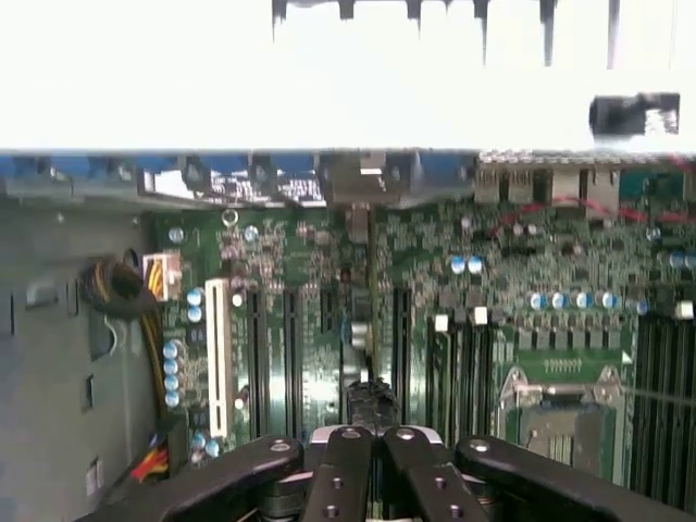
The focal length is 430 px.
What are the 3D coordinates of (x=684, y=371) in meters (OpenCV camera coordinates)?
(0.198, 0.062, 0.248)

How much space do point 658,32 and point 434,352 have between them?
235 mm

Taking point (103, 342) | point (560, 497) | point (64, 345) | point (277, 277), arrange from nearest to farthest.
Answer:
point (560, 497)
point (64, 345)
point (103, 342)
point (277, 277)

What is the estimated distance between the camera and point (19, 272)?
145 mm

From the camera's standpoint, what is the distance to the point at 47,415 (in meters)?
0.159

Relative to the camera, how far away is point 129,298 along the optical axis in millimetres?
190

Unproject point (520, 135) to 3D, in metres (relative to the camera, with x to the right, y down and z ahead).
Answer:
(0.036, -0.027, 0.089)

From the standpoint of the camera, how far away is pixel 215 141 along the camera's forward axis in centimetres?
8.7

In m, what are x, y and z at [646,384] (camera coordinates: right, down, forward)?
(0.176, 0.070, 0.249)

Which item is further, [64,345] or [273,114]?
[64,345]

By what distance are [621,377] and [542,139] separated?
21.9 centimetres

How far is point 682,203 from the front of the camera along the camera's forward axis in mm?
242

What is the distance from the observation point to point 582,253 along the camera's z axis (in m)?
0.242

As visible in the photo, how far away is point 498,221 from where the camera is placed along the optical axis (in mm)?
239

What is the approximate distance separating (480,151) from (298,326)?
0.171 metres

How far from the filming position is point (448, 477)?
86 millimetres

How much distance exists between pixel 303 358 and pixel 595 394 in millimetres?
170

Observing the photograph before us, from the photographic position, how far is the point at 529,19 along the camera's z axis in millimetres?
252

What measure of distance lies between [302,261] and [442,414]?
4.70 inches

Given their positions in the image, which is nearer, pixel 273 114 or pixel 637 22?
pixel 273 114

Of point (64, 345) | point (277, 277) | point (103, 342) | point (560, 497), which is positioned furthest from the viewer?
point (277, 277)

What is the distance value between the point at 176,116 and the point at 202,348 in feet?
0.588

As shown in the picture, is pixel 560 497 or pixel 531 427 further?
pixel 531 427
